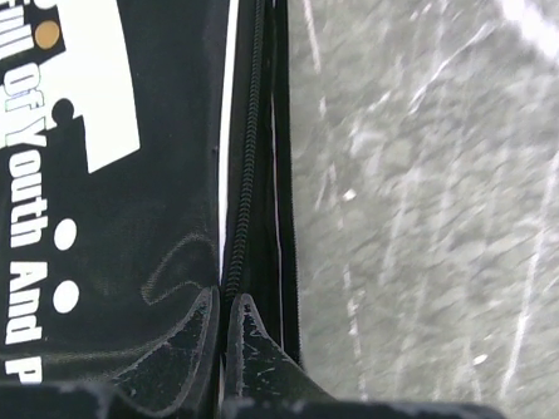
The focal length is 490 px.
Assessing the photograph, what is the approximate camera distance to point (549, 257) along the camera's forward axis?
1.124 feet

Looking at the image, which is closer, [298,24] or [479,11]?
[298,24]

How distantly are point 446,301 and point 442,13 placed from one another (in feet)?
0.61

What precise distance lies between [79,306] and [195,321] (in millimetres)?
142

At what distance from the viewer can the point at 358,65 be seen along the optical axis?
1.027 feet

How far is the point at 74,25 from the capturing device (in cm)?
25.3

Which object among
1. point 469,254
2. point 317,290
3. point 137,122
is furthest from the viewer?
point 469,254

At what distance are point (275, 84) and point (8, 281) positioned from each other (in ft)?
0.60

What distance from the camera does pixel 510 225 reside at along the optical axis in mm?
336

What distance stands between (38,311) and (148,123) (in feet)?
0.35

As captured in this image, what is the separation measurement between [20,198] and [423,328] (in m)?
0.25

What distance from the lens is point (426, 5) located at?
325 mm

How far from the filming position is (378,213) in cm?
31.3

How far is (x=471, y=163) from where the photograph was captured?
0.33 m

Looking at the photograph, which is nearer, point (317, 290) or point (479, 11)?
point (317, 290)

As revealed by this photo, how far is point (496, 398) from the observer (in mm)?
330

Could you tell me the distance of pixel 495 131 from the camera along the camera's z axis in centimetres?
33.5

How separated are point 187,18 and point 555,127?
10.02 inches

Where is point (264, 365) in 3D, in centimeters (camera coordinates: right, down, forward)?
(-0.3, 2.8, 8.8)

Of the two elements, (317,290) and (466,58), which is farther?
(466,58)

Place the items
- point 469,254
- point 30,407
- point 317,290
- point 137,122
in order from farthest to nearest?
point 469,254
point 317,290
point 137,122
point 30,407

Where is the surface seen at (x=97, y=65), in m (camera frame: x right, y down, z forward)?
(-0.093, -0.074, 0.252)

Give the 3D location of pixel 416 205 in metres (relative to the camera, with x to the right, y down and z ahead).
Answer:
(0.087, -0.002, 0.319)
